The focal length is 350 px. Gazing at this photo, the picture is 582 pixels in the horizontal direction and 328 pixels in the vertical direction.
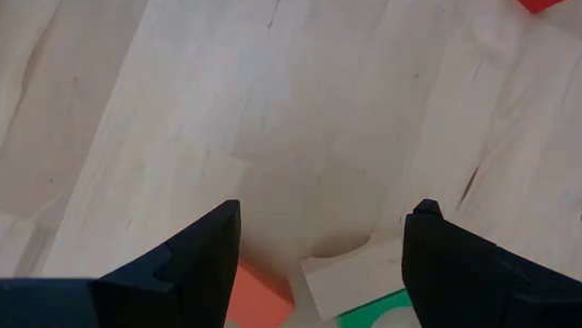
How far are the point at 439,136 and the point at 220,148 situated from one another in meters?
0.145

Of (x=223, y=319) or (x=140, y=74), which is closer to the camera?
(x=223, y=319)

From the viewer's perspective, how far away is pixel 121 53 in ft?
0.681

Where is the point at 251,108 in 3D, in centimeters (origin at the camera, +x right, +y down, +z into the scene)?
(-2.5, -3.5, 21.9)

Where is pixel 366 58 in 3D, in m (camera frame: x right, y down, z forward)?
(0.048, -0.068, 0.228)

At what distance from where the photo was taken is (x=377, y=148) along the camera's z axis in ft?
0.759

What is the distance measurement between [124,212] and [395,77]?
192 mm

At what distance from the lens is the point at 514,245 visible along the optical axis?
0.247 m

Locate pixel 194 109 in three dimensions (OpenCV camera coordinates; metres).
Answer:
(-0.060, -0.034, 0.215)

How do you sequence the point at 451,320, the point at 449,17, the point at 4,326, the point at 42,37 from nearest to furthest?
the point at 4,326 → the point at 451,320 → the point at 42,37 → the point at 449,17

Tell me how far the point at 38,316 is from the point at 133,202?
191 mm

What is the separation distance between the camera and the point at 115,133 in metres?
0.209

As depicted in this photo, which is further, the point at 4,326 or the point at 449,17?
the point at 449,17

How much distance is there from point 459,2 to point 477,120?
0.262 ft

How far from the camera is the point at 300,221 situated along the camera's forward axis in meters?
0.226

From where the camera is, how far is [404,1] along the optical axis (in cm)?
23.0

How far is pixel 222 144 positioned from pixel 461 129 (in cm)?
15.9

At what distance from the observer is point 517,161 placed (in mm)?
245

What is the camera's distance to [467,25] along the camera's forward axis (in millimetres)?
237

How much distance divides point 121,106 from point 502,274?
21.0cm

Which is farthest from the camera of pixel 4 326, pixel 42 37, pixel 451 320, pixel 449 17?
pixel 449 17

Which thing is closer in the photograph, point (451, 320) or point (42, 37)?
point (451, 320)

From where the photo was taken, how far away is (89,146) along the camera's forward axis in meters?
0.207
